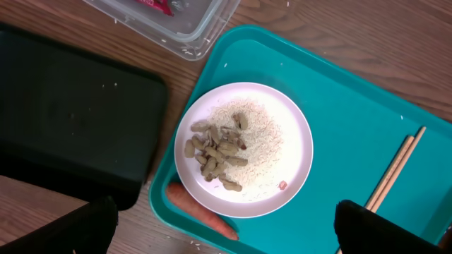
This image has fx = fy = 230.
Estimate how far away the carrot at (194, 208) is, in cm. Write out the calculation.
True size ≈ 11.7 cm
Edge pixels: (168, 186), (229, 238)
Size in the image = √((229 - 168)² + (238 - 186)²) = 80 px
Distance = focal length × true size / size in the image = 230 × 11.7 / 80 = 33.6 cm
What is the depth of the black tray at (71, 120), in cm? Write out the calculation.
True size ≈ 19.2 cm
Edge pixels: (47, 187), (87, 58)
Size in the image = √((87 - 47)² + (187 - 58)²) = 135 px
Distance = focal length × true size / size in the image = 230 × 19.2 / 135 = 32.7 cm
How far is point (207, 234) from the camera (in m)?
0.336
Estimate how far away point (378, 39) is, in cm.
31.2
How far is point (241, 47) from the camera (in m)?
0.310
